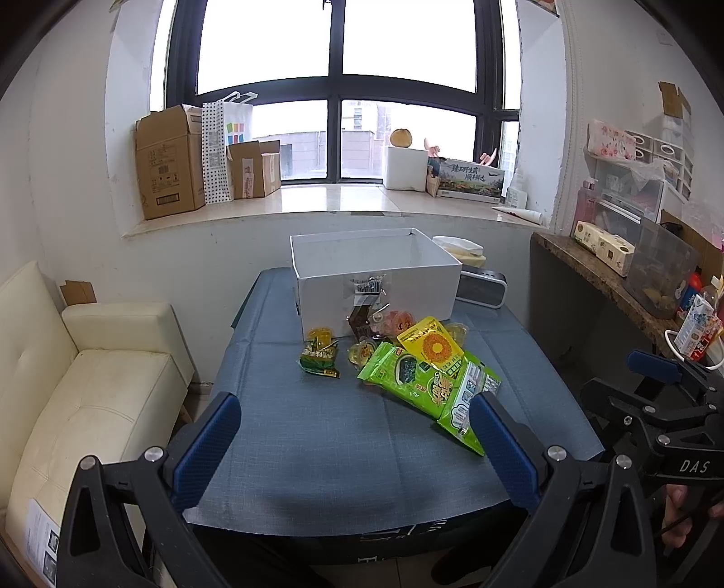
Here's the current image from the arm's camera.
[request] Of the point at <214, 254> and the point at <388, 385>, which has the smaller depth?
[reply] The point at <388, 385>
[request] The point at <403, 187> or the point at <508, 428>, which one's closer?
[reply] The point at <508, 428>
[request] What is the distance between the camera and the point at <183, 473>?
[reply] 0.061 metres
[request] In this picture, how far from the camera is the point at <341, 170>?
[reply] 1.163 metres
[request] What's the camera's distance to the point at <321, 249>?
[reply] 0.595 metres
